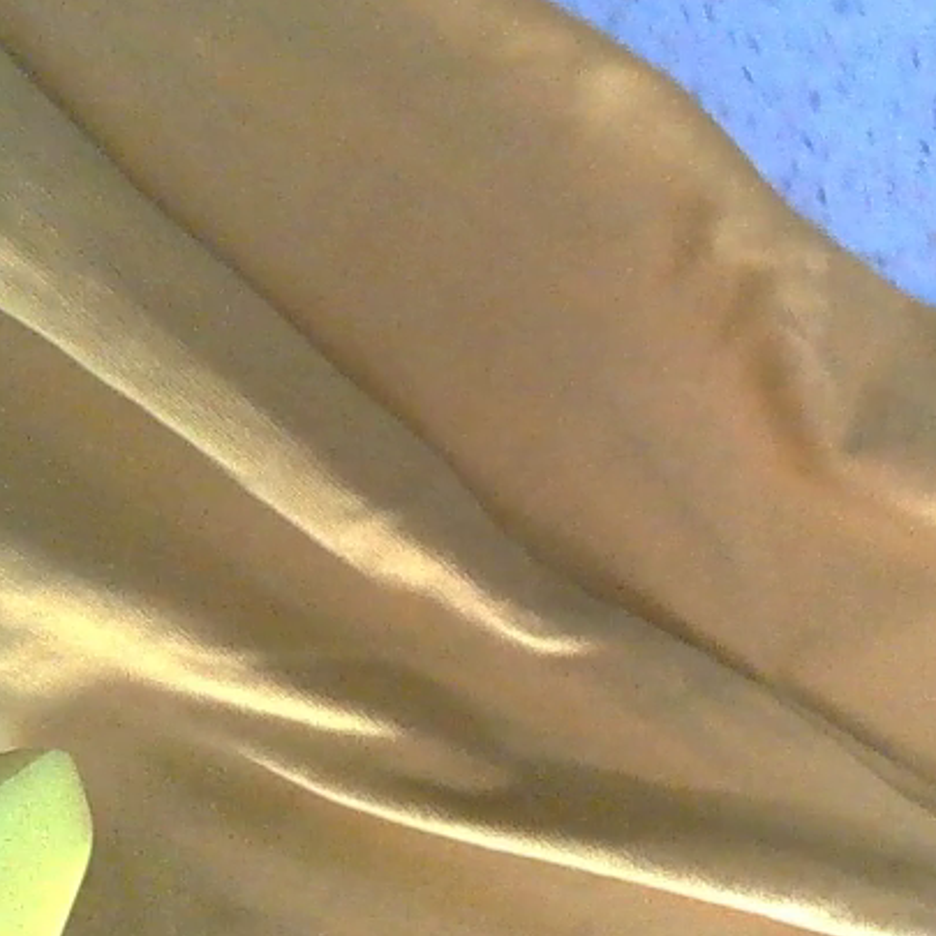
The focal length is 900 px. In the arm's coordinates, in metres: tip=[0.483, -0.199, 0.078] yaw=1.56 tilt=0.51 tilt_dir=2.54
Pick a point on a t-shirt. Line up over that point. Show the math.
T-shirt: pixel (470, 502)
Going straight down, the gripper lands at: (425, 668)
Offset right in the image: about 0.008 m
Offset up in the image: about 0.026 m
Image right, in the arm's axes = (cos(yaw), sin(yaw)) = (cos(1.56), sin(1.56)) = (0.011, 1.000)
Image up, in the arm's axes = (-sin(yaw), cos(yaw)) = (-1.000, 0.011)
Move = offset right * image right + offset up * image up = 0.008 * (0.011, 1.000) + 0.026 * (-1.000, 0.011) = (-0.026, 0.008) m
Goal = tip + move = (0.483, -0.199) + (-0.026, 0.008) = (0.457, -0.191) m
Distance to move = sqrt((-0.026)^2 + 0.008^2) = 0.027 m
Already lined up (within 0.02 m)? 0.027 >= 0.02, so no
